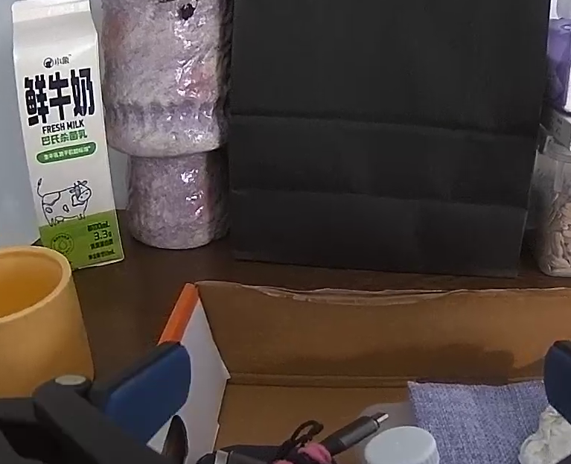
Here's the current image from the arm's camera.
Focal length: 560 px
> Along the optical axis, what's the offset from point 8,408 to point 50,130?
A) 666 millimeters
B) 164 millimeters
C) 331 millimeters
C)
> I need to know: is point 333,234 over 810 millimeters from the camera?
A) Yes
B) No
B)
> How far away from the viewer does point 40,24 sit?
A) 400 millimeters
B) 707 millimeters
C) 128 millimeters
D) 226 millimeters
A)
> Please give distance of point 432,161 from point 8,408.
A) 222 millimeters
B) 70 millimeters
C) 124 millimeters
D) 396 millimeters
D)
